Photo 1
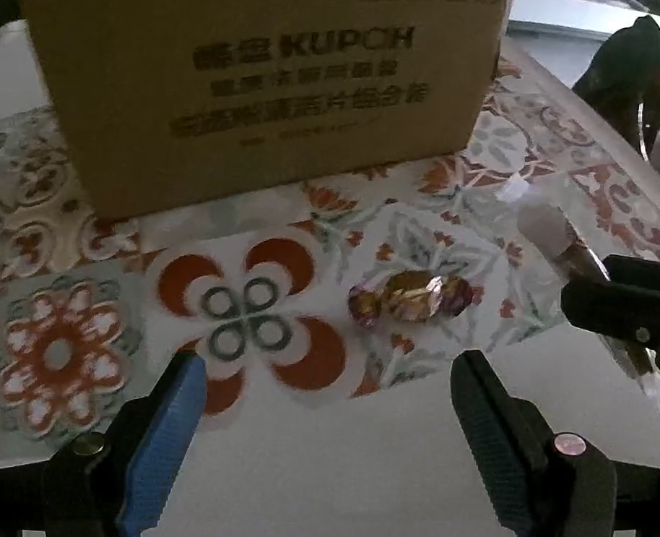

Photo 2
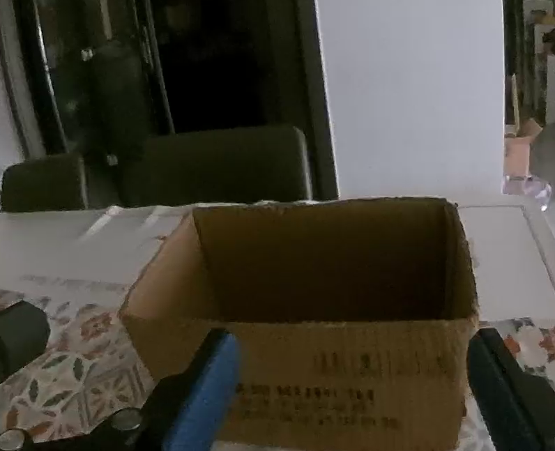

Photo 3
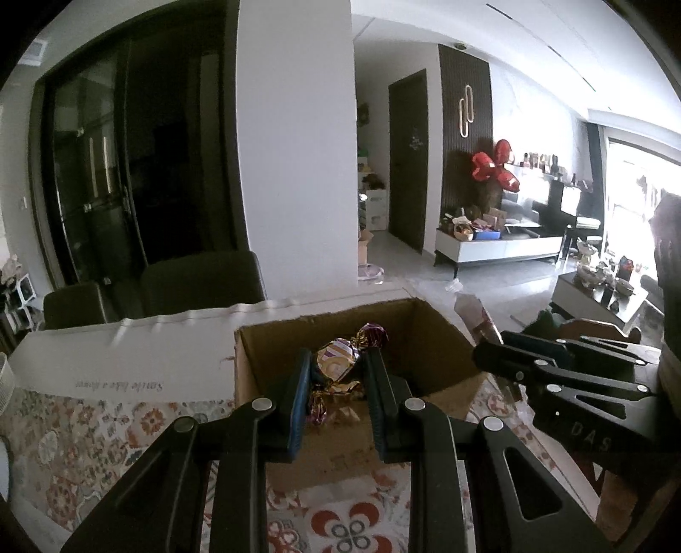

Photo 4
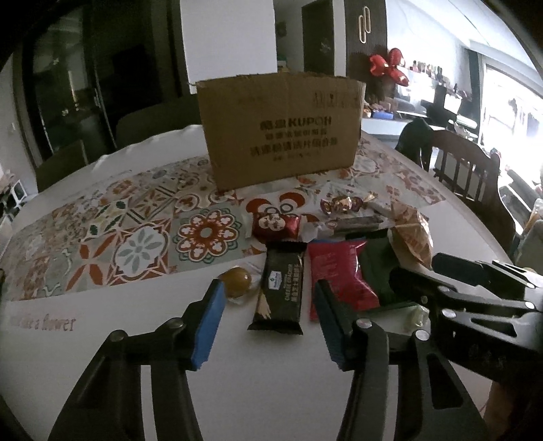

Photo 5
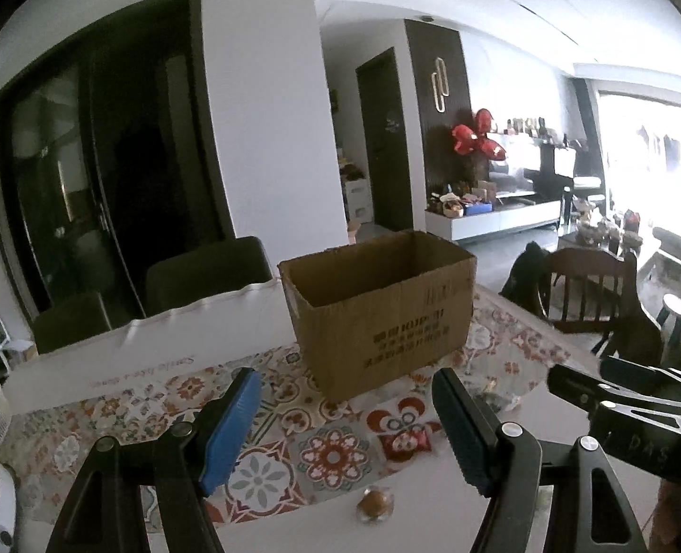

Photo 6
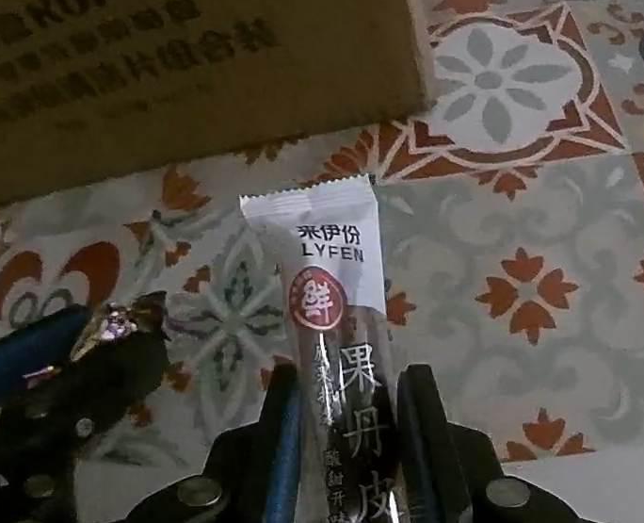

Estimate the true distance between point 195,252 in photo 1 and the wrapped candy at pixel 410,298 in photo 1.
Best guess: 10.6 cm.
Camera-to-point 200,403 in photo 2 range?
Estimated at 9.5 cm.
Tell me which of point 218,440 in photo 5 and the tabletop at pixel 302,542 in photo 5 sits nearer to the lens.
Point 218,440 in photo 5.
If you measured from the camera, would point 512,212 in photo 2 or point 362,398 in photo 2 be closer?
Point 362,398 in photo 2 is the nearer one.
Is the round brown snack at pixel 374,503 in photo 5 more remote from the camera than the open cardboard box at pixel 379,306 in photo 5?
No.
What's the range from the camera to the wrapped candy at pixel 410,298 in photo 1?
Approximately 18.3 cm.
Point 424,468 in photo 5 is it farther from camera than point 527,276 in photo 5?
No.
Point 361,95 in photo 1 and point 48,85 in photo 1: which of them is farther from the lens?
Point 361,95 in photo 1 is further.
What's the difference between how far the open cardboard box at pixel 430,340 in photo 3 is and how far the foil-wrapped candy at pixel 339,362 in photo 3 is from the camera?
The open cardboard box at pixel 430,340 in photo 3 is farther by 20.0 cm.
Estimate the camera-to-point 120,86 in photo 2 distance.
170.5 cm, roughly.
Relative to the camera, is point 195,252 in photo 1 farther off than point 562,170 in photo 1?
No.
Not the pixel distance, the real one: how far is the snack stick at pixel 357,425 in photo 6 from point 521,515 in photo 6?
It comes to 4.2 cm.
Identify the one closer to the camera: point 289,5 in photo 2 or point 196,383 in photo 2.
Point 196,383 in photo 2 sits closer.
